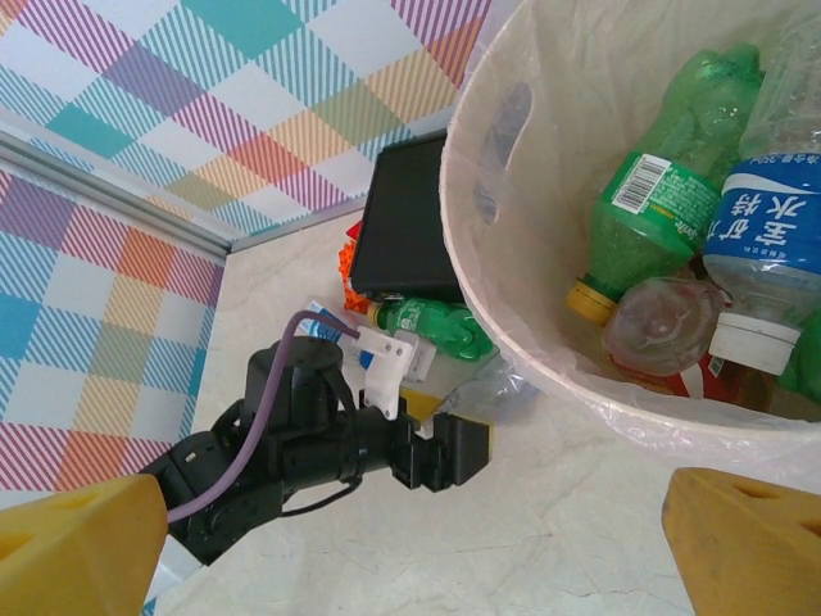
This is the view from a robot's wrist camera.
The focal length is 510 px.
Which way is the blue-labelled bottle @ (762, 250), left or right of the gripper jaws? Going by the photo, right.
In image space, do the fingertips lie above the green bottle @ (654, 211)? No.
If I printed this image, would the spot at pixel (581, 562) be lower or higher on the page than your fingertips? The spot at pixel (581, 562) is lower in the image.
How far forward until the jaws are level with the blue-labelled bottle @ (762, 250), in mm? It's 127 millimetres.
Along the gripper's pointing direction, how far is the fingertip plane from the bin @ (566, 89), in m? 0.276 metres forward.
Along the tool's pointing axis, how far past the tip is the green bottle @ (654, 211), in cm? Approximately 19.2 centimetres.
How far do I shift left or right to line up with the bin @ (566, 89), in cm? Approximately 9.9 centimetres right.
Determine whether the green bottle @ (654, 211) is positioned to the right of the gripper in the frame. yes
